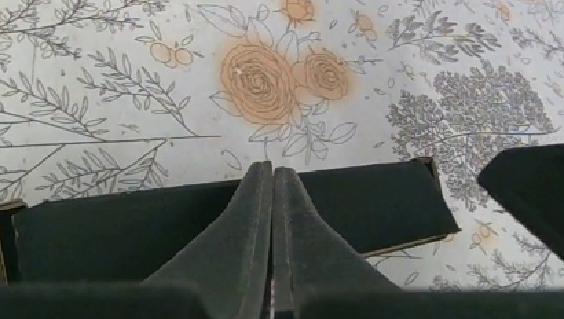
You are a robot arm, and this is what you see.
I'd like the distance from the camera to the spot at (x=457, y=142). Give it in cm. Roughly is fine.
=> Roughly 33 cm from the viewpoint.
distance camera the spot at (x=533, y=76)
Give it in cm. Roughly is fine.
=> Maybe 40 cm.
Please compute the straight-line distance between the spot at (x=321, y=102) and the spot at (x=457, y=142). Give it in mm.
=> Best guess: 93 mm.
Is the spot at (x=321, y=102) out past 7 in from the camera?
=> Yes
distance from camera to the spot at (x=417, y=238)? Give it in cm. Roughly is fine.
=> Maybe 18 cm.
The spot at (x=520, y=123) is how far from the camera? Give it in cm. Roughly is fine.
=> Around 37 cm.
